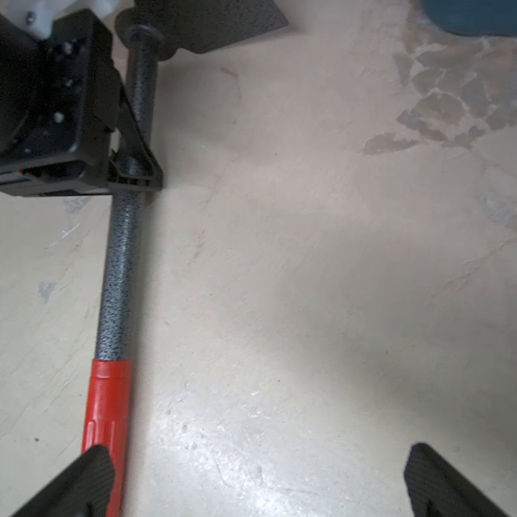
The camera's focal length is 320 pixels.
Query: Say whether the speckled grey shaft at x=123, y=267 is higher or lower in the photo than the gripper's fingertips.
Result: In the photo, the speckled grey shaft at x=123, y=267 appears higher than the gripper's fingertips.
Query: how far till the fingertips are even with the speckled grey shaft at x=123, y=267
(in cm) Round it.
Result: 14 cm from the fingertips.
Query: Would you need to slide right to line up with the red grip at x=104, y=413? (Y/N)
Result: N
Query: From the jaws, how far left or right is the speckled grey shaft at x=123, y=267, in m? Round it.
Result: Something like 0.10 m left.
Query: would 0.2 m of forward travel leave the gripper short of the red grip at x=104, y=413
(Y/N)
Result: N
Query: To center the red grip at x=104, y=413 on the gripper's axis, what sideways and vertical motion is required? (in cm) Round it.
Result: It's 10 cm left and 8 cm down.
